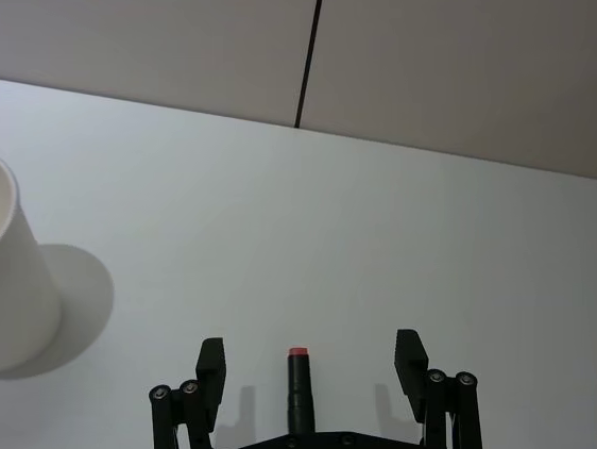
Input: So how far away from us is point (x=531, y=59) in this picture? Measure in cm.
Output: 33.0 cm
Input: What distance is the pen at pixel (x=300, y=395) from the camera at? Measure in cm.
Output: 25.1 cm
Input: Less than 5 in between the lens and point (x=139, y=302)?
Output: no
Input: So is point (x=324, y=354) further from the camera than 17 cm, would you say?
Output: yes
